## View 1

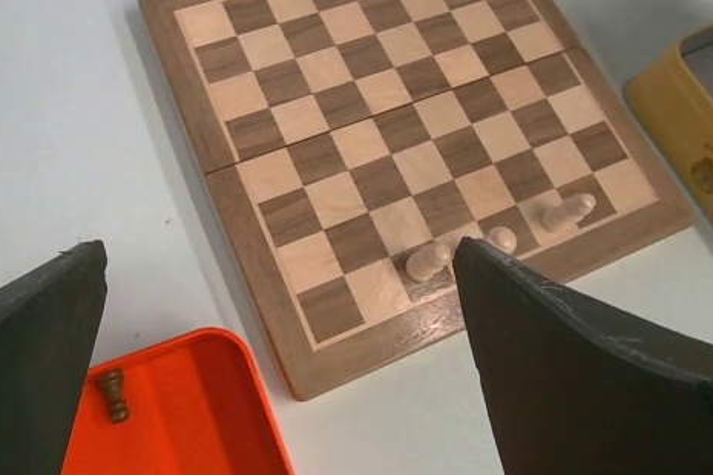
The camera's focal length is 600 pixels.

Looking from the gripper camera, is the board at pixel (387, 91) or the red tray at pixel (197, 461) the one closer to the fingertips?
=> red tray
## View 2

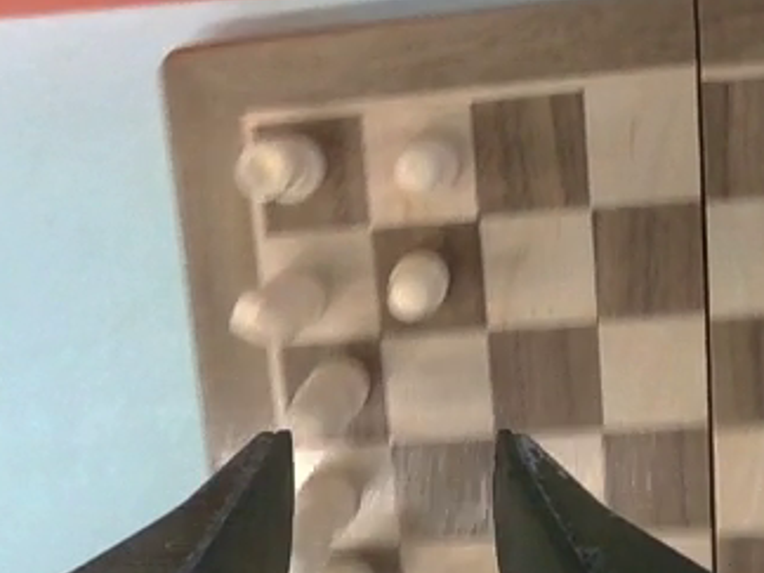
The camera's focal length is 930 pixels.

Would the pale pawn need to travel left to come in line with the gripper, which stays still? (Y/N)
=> N.
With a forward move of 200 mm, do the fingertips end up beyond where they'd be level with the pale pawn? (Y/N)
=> Y.
